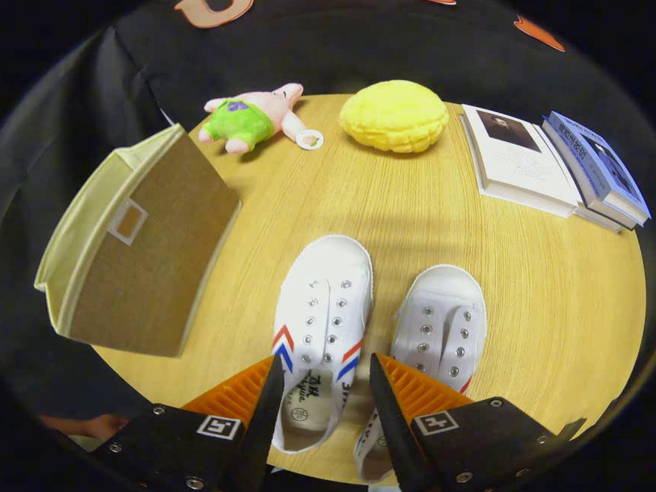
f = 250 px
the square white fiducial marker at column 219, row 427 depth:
5.6 cm
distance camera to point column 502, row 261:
23.3 cm
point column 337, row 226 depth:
30.1 cm
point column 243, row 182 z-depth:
38.8 cm
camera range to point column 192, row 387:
21.6 cm
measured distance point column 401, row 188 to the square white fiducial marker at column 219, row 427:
33.4 cm
